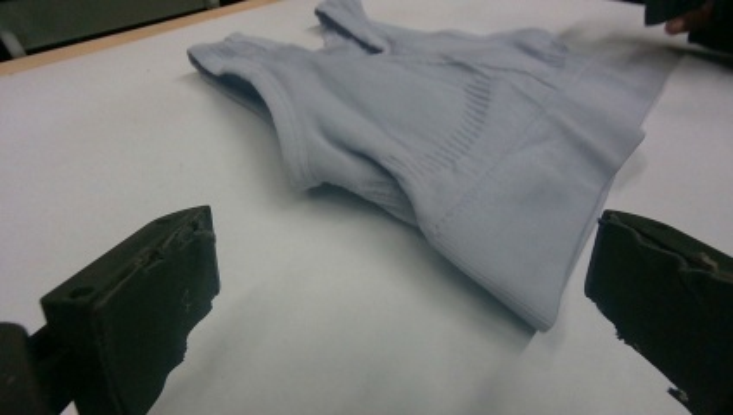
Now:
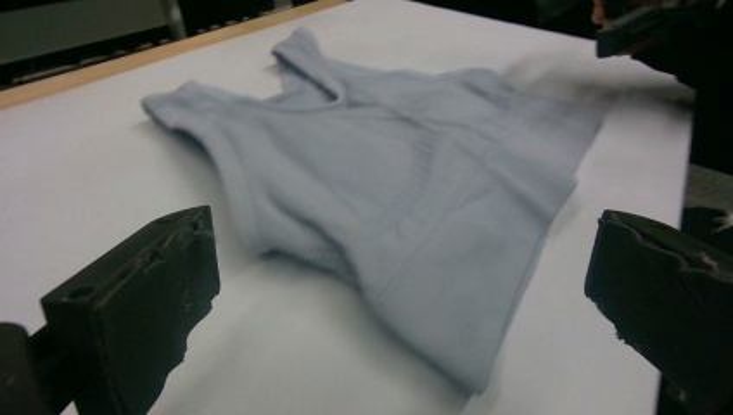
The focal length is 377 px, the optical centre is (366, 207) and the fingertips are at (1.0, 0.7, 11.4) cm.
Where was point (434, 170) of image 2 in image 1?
[490, 113]
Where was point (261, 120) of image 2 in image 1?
[310, 62]
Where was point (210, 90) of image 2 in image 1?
[255, 40]
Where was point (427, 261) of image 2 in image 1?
[487, 198]
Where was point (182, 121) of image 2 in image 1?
[229, 66]
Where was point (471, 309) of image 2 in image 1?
[533, 248]
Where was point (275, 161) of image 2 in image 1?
[325, 98]
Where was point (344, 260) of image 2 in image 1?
[400, 190]
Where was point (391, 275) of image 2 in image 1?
[449, 208]
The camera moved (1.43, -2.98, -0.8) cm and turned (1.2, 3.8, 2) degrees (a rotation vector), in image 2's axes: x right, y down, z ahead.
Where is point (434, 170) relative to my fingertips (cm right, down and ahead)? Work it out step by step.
Same point in image 1: (490, 113)
Lens distortion: small
Corrected for the turn = (490, 113) rotated by (-1.2, -3.8, -2) degrees = (459, 119)
Shift in y = 119 − 170 = -51 px
Pixels from centre = 119 − 207 = -88 px
Depth = (focal length × move down − pixels from centre × move ahead) ÷ shift = (377 × (-2.98) − (-88) × (-0.8)) ÷ (-51) = (-1123.46 − 70.4) ÷ (-51) = -1193.86 ÷ (-51) = 23.4 cm
Right of the camera = (x − centre x) × depth ÷ focal length = (434 − 366) × 23.4 ÷ 377 = 4.2 cm
Down from the camera = (y − centre y) × depth ÷ focal length = (170 − 207) × 23.4 ÷ 377 = -2.3 cm
From the fingertips = (right, down, depth) − fingertips = (4.2, -2.3, 23.4) − (1.0, 0.7, 11.4) = (3.2, -3.0, 12.0) cm
If I closed now, would that point be between the fingertips? no
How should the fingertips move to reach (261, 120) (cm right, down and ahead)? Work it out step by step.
Same point in image 1: (310, 62)
Lens distortion: small
Corrected for the turn = (310, 62) rotated by (-1.2, -3.8, -2) degrees = (280, 72)
Shift in y = 72 − 120 = -48 px
Pixels from centre = 72 − 207 = -135 px
Depth = (focal length × move down − pixels from centre × move ahead) ÷ shift = (377 × (-2.98) − (-135) × (-0.8)) ÷ (-48) = (-1123.46 − 108) ÷ (-48) = -1231.46 ÷ (-48) = 25.7 cm
Right of the camera = (x − centre x) × depth ÷ focal length = (261 − 366) × 25.7 ÷ 377 = -7.2 cm
Down from the camera = (y − centre y) × depth ÷ focal length = (120 − 207) × 25.7 ÷ 377 = -5.9 cm
From the fingertips = (right, down, depth) − fingertips = (-7.2, -5.9, 25.7) − (1.0, 0.7, 11.4) = (-8.2, -6.6, 14.3) cm
If I closed now, would that point be between the fingertips? no
